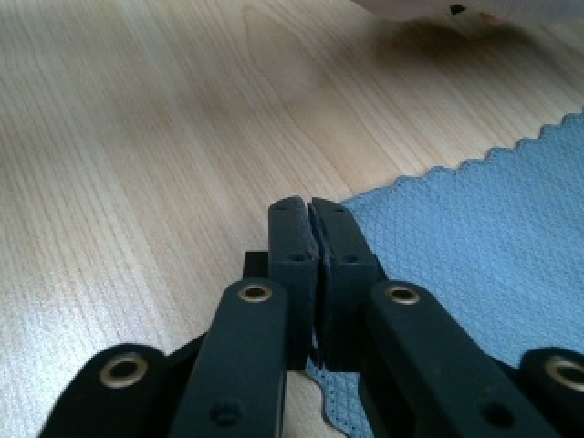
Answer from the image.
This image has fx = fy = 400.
Q: What's the depth to the surface at (x=152, y=356)?
A: The depth of the surface at (x=152, y=356) is 5.9 cm.
Q: depth of the surface at (x=168, y=75)
A: The distance between the lens and the surface at (x=168, y=75) is 13.8 cm.
Q: Which of these is closer to the viewer: the surface at (x=469, y=166) or the surface at (x=97, y=239)?
A: Of the two, the surface at (x=469, y=166) and the surface at (x=97, y=239), the one nearest the camera is the surface at (x=97, y=239).
